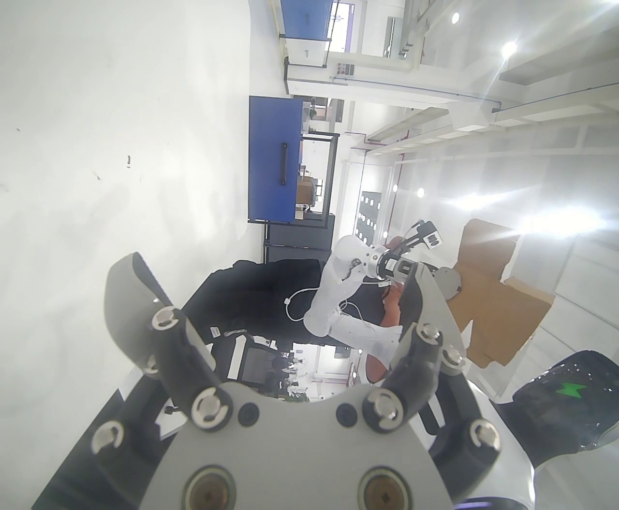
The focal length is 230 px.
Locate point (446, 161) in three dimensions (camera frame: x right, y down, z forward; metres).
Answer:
(3.790, -2.422, 5.854)

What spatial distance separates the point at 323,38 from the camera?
13.929 feet

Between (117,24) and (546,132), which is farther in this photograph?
(546,132)

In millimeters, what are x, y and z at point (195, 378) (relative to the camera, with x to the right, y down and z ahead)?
(-31, 37, 67)

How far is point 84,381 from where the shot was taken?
176 millimetres

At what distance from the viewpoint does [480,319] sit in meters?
0.37

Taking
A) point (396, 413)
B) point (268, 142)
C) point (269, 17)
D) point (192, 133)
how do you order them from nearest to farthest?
point (396, 413) → point (192, 133) → point (268, 142) → point (269, 17)

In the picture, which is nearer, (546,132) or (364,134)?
(546,132)

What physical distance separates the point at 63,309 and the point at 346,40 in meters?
7.24

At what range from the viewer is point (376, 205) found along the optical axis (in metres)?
7.23

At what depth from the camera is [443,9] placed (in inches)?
157.55

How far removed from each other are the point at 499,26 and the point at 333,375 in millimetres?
8021

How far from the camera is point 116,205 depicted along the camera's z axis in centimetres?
20.5

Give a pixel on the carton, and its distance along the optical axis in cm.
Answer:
[504, 310], 35.1 cm

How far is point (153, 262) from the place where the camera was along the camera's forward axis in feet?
0.87

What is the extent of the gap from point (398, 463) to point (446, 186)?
707.5 centimetres

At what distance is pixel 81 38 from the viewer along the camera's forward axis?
148 millimetres

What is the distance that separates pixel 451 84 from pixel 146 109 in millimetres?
6714
